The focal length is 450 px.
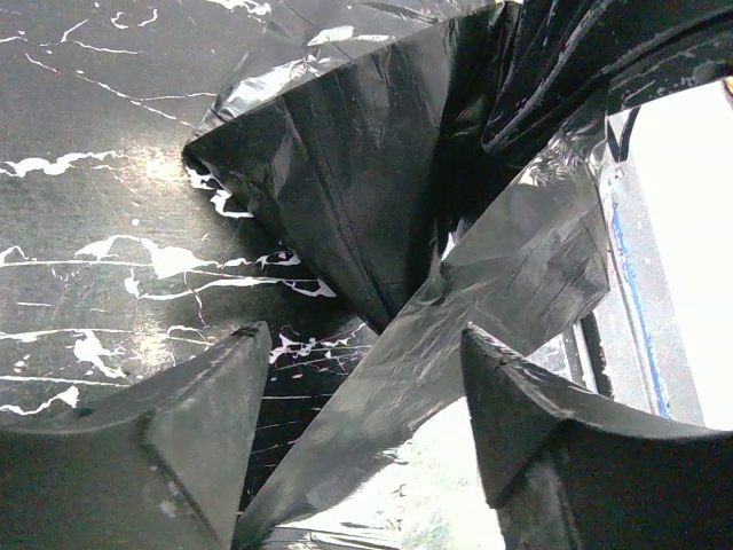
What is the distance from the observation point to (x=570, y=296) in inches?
6.15

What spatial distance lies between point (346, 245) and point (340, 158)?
3.5 centimetres

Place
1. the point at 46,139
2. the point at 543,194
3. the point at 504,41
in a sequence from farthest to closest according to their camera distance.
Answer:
the point at 46,139 → the point at 504,41 → the point at 543,194

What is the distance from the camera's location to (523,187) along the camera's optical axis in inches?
4.74

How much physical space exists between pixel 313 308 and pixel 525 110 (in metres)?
0.136

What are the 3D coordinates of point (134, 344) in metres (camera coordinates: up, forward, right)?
(-0.027, 0.185, -0.097)

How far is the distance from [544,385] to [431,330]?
5.7 cm

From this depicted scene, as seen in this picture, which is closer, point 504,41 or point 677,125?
point 504,41

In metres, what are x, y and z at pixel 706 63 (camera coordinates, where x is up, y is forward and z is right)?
(0.051, 0.104, 0.079)

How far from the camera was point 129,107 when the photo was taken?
0.203m

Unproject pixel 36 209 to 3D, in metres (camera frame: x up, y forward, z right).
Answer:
(0.028, 0.177, -0.133)

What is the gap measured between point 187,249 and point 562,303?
0.524ft

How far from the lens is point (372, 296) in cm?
19.3

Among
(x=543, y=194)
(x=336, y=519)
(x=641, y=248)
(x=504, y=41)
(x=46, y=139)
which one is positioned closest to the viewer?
(x=543, y=194)

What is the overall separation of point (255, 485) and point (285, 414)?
0.033 meters

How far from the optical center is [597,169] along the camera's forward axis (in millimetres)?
120

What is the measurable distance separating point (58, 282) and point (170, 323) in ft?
0.146

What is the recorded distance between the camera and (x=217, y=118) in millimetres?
223

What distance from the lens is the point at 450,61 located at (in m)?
0.157

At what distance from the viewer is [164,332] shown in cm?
19.1

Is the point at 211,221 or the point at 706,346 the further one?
the point at 706,346

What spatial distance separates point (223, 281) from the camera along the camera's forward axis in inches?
8.21

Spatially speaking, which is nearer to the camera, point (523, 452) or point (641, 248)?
point (523, 452)
